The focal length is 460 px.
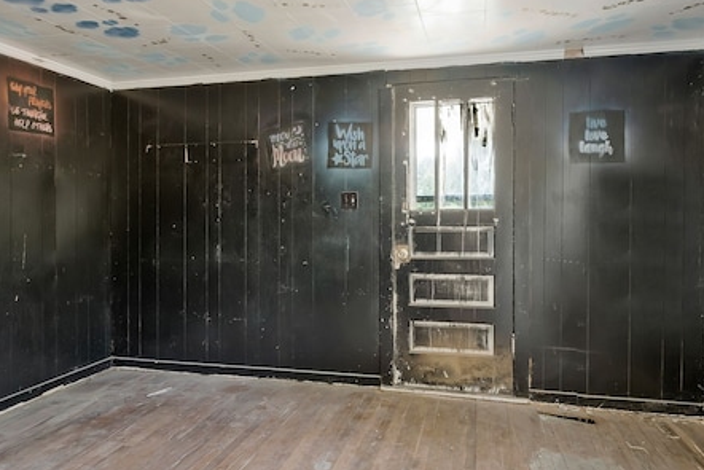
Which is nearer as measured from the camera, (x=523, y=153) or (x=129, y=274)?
(x=523, y=153)

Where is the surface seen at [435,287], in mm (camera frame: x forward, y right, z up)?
(3448, 639, -389)

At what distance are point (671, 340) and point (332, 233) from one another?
250 centimetres

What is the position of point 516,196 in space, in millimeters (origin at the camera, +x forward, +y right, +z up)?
(3237, 1201, 283)

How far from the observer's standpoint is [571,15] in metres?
2.49

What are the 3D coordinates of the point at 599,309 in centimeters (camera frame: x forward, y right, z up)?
(312, 173, -51)

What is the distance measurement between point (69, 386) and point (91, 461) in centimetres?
138

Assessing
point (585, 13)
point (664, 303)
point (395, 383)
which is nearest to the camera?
point (585, 13)

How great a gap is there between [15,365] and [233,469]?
1.94 meters

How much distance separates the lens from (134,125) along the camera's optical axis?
4.05m

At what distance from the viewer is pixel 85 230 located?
3933 mm

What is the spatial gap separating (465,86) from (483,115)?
253 millimetres

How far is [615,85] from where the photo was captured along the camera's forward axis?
9.86ft

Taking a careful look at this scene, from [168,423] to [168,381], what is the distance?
0.81 meters

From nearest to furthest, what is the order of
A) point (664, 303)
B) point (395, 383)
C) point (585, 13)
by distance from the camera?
point (585, 13), point (664, 303), point (395, 383)

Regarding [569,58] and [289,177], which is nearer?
[569,58]

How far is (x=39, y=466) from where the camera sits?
2612mm

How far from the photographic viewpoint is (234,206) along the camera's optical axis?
3857mm

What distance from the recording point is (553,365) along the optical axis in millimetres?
3230

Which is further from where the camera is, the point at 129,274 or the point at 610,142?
the point at 129,274

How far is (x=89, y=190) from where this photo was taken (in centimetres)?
397

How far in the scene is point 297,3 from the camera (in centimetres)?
243

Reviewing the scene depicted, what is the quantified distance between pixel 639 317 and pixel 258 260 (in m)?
2.86
